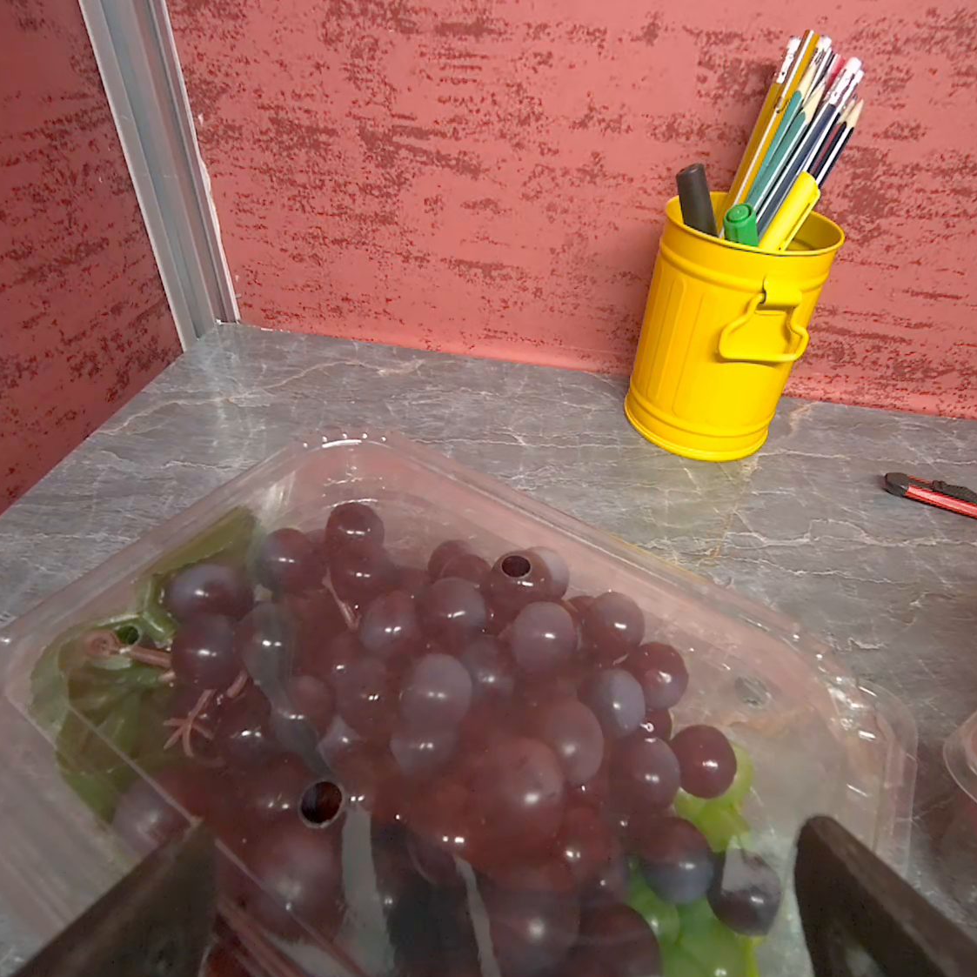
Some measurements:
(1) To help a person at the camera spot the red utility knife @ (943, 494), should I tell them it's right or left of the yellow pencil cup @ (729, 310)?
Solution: right
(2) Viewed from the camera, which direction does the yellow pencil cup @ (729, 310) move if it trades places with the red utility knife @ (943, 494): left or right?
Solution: right
